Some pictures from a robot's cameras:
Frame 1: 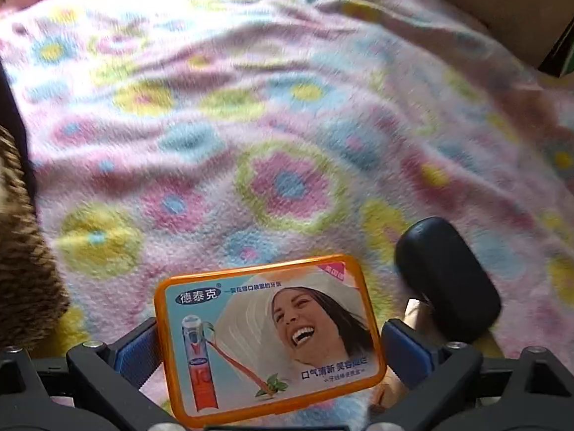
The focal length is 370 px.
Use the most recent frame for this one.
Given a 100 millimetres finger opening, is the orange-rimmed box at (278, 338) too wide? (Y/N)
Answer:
N
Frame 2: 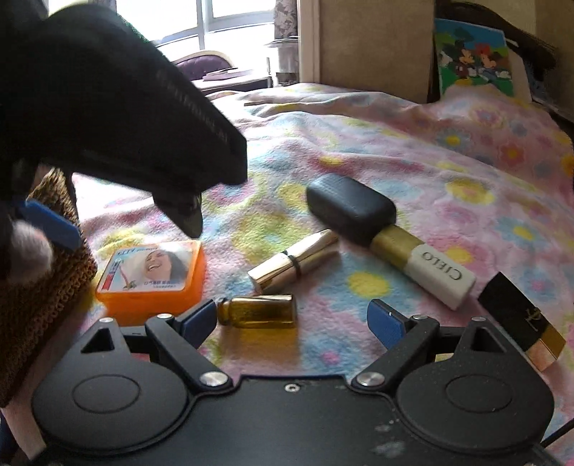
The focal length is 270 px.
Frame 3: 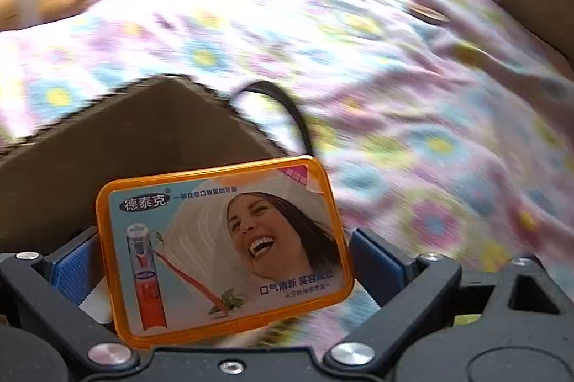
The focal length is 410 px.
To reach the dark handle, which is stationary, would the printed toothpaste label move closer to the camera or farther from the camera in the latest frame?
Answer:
farther
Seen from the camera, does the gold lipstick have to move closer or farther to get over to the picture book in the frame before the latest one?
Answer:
farther
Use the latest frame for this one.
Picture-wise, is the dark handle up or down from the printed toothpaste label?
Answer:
up
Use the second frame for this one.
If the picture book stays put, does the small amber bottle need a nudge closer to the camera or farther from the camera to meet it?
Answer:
farther
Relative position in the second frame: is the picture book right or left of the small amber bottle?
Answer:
right
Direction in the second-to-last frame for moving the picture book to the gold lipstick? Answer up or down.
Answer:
down
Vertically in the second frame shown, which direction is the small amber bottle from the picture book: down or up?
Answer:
down
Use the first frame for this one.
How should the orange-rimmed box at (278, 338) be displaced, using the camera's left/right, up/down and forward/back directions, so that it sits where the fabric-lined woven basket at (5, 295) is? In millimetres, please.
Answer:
left: 99 millimetres, up: 16 millimetres, back: 26 millimetres
